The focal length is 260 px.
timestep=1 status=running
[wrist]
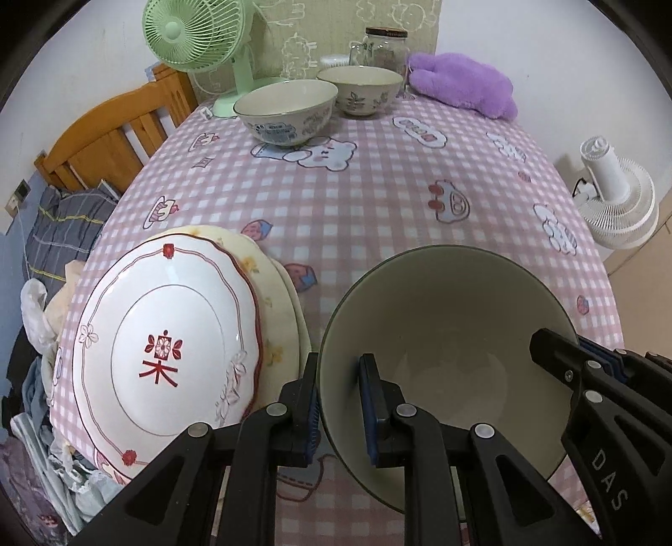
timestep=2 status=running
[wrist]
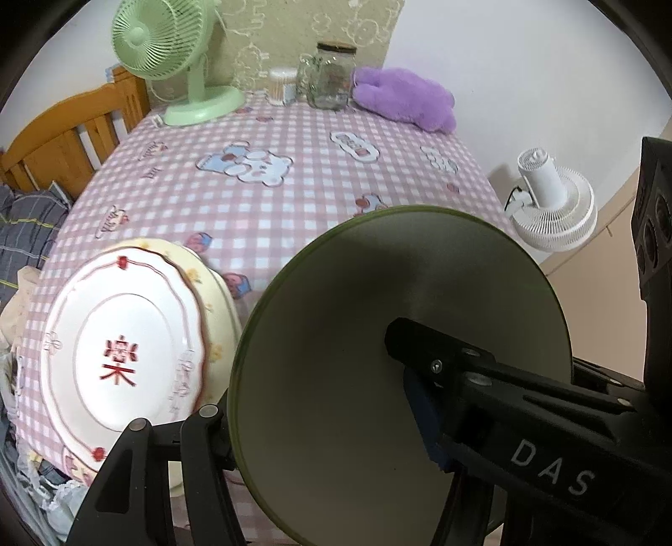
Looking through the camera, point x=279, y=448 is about 7 cm away.
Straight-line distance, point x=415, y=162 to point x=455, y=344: 37 cm.
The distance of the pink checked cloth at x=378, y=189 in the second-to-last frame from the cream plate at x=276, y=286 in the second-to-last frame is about 16 cm.
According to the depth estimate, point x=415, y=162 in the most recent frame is 36 cm from the camera.
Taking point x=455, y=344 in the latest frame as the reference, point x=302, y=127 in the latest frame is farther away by 27 cm.
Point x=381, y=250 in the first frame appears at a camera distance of 21 cm.
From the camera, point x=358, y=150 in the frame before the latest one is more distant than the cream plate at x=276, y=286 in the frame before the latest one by 12 cm.
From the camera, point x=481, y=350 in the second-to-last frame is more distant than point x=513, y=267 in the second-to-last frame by 2 cm.
